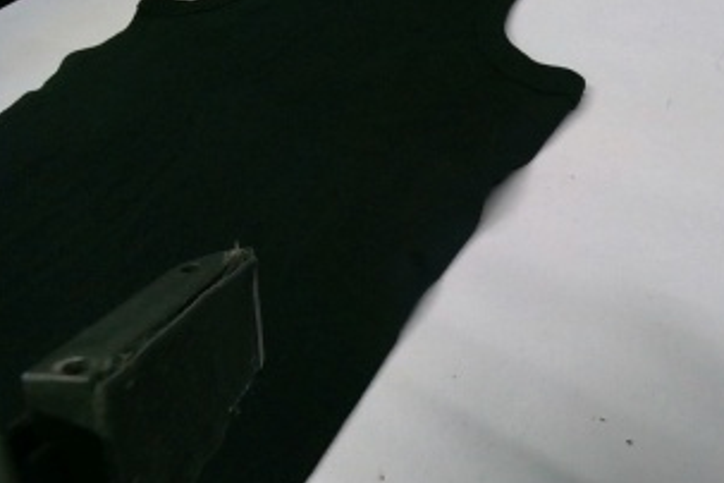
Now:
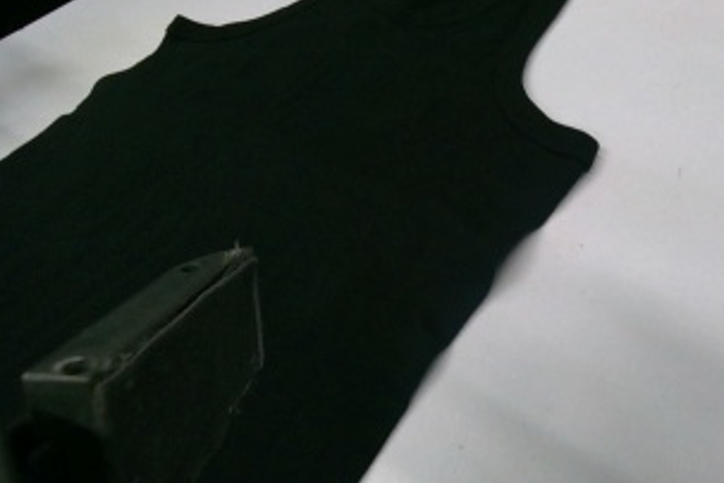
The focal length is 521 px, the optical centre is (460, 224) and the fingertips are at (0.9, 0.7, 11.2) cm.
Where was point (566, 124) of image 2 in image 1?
[551, 64]
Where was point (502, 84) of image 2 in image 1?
[485, 34]
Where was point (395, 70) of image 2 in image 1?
[375, 28]
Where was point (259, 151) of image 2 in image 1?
[235, 110]
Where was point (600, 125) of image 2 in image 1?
[587, 61]
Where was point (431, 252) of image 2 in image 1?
[416, 190]
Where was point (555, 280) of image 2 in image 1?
[547, 211]
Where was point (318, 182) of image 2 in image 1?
[298, 134]
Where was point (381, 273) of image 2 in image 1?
[365, 214]
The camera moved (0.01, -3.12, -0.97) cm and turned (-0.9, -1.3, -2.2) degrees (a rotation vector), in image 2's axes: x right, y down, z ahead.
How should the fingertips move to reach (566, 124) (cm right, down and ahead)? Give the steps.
Match in image 1: (551, 64)
Lens distortion: small
With the camera's turn undone = (551, 64) rotated by (0.9, 1.3, 2.2) degrees = (570, 58)
Shift in y = 58 - 124 = -66 px
Pixels from centre = 58 - 224 = -166 px
Depth = (focal length · move down - pixels from centre · move ahead) / shift = (521 · (-3.12) - (-166) · (-0.97)) / (-66) = (-1625.52 - 161.02) / (-66) = -1786.54 / (-66) = 27.1 cm
Right of the camera = (x - centre x) · depth / focal length = (566 - 460) · 27.1 / 521 = 5.5 cm
Down from the camera = (y - centre y) · depth / focal length = (124 - 224) · 27.1 / 521 = -5.2 cm
Offset = (right, down, depth) - fingertips = (5.5, -5.2, 27.1) - (0.9, 0.7, 11.2) = (4.6, -5.9, 15.9) cm
If I closed now, would that point be between the fingertips? no
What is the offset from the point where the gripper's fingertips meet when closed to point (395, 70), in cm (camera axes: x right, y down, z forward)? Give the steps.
Match in image 1: (375, 28)
Lens distortion: small
With the camera's turn undone = (375, 28) rotated by (0.9, 1.3, 2.2) degrees = (394, 16)
Shift in y = 16 - 70 = -54 px
Pixels from centre = 16 - 224 = -208 px
Depth = (focal length · move down - pixels from centre · move ahead) / shift = (521 · (-3.12) - (-208) · (-0.97)) / (-54) = (-1625.52 - 201.76) / (-54) = -1827.28 / (-54) = 33.8 cm
Right of the camera = (x - centre x) · depth / focal length = (395 - 460) · 33.8 / 521 = -4.2 cm
Down from the camera = (y - centre y) · depth / focal length = (70 - 224) · 33.8 / 521 = -10.0 cm
Offset = (right, down, depth) - fingertips = (-4.2, -10.0, 33.8) - (0.9, 0.7, 11.2) = (-5.1, -10.7, 22.6) cm
If I closed now, would that point be between the fingertips? no
